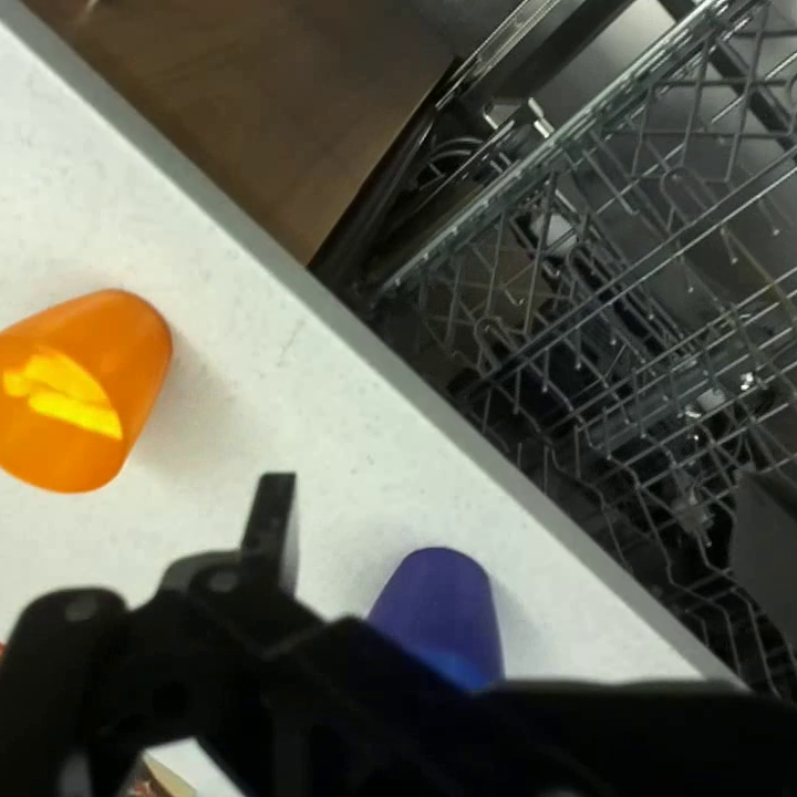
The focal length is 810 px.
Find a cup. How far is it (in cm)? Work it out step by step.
Location: (438, 610)
Edges: (393, 573), (500, 646)
Size in pixels = sqrt((500 - 393)^2 + (646 - 573)^2) = 130 px
Actual size: about 6.4 cm
Depth = focal length * actual size / size in pixels = 810 * 6.4 / 130 = 39.9 cm
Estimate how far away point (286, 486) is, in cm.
14.5
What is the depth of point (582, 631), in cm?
43.2
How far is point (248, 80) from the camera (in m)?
0.515
